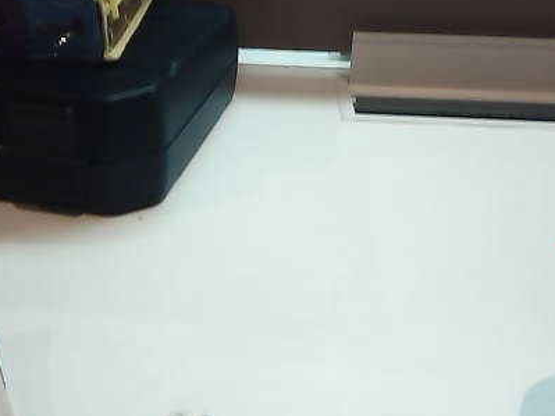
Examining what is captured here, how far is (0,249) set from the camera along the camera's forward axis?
396 mm

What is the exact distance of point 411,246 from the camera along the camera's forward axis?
16.64 inches

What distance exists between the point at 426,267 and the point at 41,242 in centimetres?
24.7

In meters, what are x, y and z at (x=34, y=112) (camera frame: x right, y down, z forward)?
(-0.157, -0.062, 0.400)

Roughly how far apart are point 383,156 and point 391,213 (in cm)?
9.6

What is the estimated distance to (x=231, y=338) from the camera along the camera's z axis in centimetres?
33.8

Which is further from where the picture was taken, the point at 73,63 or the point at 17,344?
the point at 73,63

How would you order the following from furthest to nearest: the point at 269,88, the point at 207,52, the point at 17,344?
the point at 269,88
the point at 207,52
the point at 17,344

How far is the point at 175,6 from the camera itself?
0.588 meters

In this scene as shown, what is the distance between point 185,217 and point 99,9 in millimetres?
153

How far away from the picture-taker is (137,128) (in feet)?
1.348

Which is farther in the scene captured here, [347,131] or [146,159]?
[347,131]

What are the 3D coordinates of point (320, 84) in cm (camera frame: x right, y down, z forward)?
(4.7, -13.5, 68.7)

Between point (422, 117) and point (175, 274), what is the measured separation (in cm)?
33.3

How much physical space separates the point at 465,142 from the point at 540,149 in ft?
0.208

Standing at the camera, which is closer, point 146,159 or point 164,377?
point 164,377

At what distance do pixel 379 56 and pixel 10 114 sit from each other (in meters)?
0.406

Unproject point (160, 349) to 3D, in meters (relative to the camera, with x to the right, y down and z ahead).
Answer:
(-0.061, 0.074, 0.328)

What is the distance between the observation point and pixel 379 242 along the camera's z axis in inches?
16.69

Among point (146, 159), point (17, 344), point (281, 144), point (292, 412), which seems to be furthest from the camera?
point (281, 144)

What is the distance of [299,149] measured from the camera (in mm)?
544

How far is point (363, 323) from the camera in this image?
35.5cm

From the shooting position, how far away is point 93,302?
358mm
